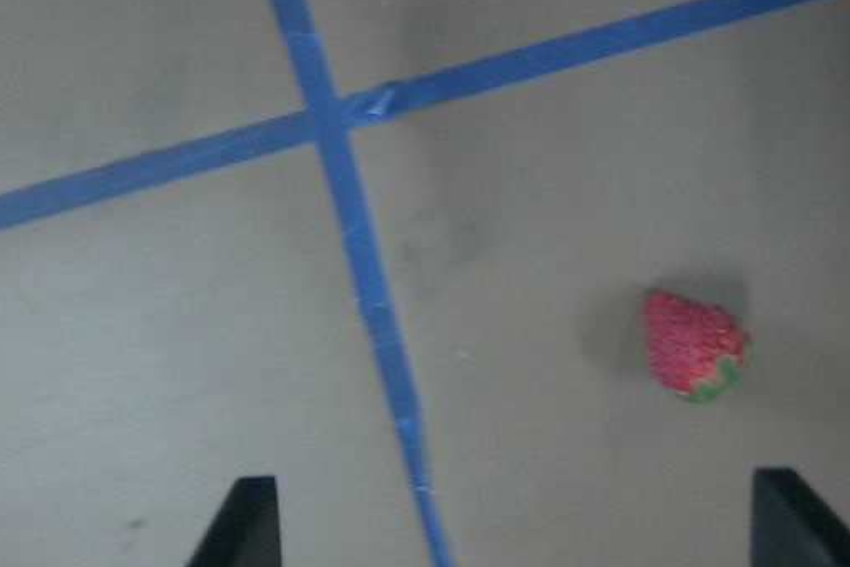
I'm curious how wide the small red strawberry is.
Answer: 30 mm.
I'd like the distance from the camera to the small red strawberry.
Answer: 235 mm.
